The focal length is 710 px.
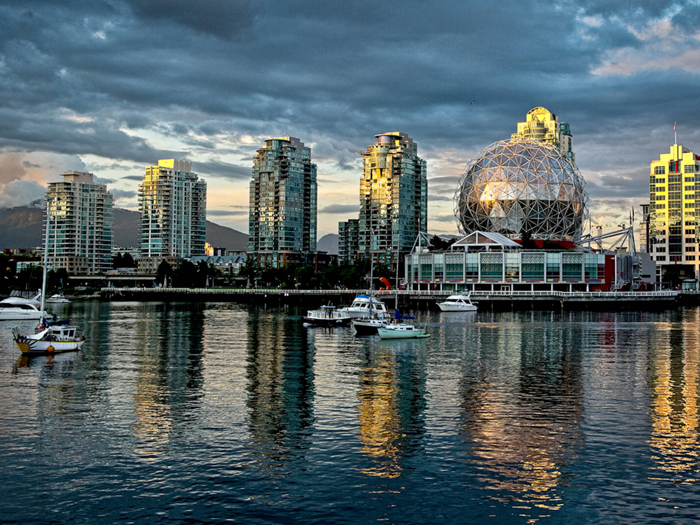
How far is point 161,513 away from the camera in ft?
86.3

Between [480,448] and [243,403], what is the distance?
16709 mm

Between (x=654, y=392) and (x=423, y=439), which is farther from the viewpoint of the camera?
(x=654, y=392)

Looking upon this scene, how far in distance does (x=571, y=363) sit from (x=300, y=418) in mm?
33293

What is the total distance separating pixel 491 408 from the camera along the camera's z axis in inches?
1728

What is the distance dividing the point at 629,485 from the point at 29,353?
56786mm

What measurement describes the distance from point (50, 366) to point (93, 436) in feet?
90.9

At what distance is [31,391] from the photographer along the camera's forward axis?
48.6 m

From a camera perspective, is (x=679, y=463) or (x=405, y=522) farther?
(x=679, y=463)

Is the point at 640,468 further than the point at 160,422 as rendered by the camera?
No

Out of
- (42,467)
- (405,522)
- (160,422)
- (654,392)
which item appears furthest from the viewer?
(654,392)

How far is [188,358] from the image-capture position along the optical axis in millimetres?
67358

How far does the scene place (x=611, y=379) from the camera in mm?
55489

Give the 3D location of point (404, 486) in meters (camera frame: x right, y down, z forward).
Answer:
(2.25, 9.23, 29.31)

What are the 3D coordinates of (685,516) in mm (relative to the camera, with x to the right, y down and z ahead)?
(12420, 9406, 26356)

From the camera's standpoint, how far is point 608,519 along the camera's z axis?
2609 centimetres

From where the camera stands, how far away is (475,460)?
32.8 m

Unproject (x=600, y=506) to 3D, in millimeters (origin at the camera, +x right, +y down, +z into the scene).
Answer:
(9637, 9359, 27384)

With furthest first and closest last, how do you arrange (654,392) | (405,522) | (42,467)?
1. (654,392)
2. (42,467)
3. (405,522)

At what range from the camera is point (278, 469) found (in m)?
31.3

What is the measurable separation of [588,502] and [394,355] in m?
42.6

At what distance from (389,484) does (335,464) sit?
3.47 m

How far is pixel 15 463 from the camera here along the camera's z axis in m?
32.0
